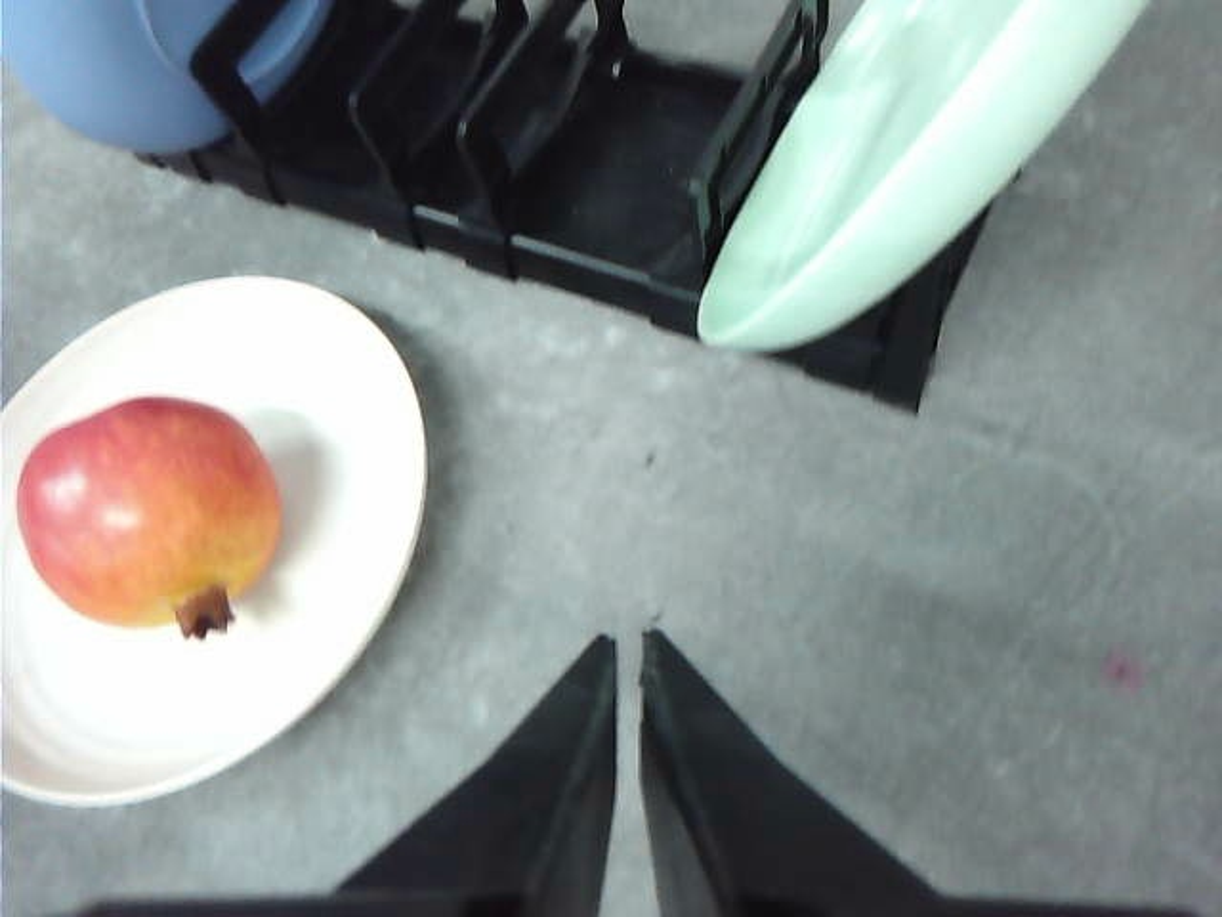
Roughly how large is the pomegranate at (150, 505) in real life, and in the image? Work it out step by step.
Actual span ≈ 7.5 cm
Endpoints: (131, 627), (167, 398)
Apparent span = √((167 − 131)² + (627 − 398)²) = 232 px
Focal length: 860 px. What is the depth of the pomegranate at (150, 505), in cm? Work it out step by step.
Distance from the camera = focal length × actual span ÷ apparent span = 860 × 7.5 ÷ 232 = 27.8 cm
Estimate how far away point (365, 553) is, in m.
0.31
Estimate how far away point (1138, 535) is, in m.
0.27
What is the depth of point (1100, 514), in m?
0.27
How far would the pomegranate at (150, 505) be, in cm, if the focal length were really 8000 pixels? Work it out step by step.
Distance from the camera = focal length × actual span ÷ apparent span = 8000 × 7.5 ÷ 232 = 258.6 cm
